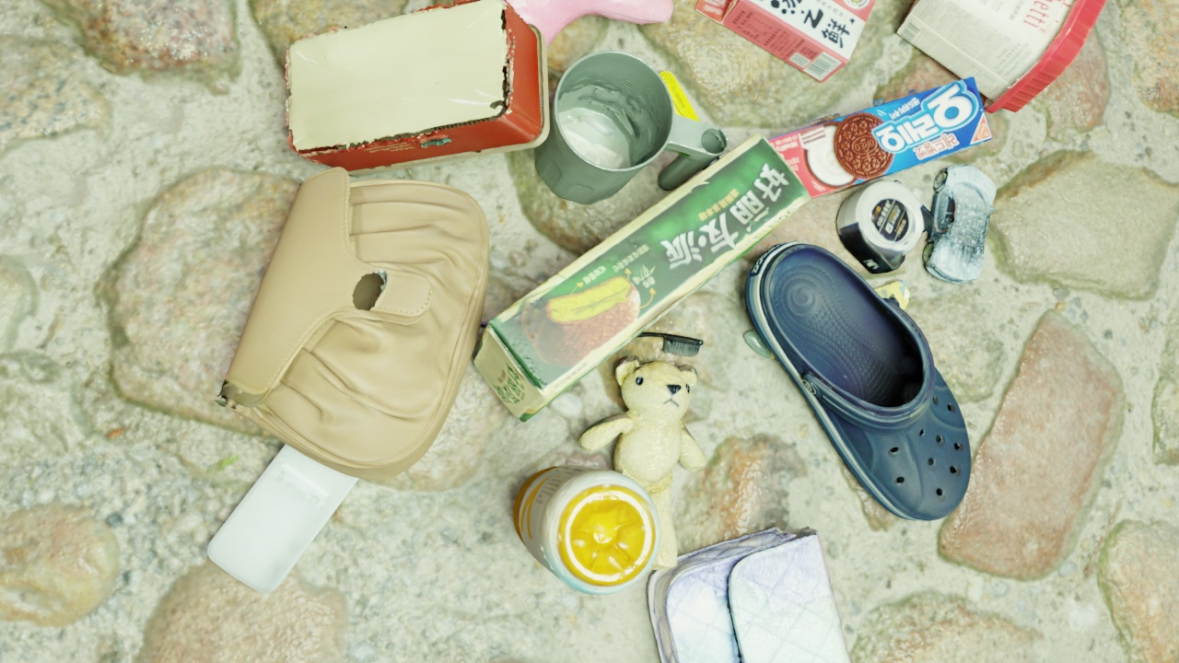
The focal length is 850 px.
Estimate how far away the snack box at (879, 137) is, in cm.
68.4
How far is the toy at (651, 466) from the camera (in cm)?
61.6
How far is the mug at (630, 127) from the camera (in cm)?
61.6
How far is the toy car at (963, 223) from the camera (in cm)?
71.2
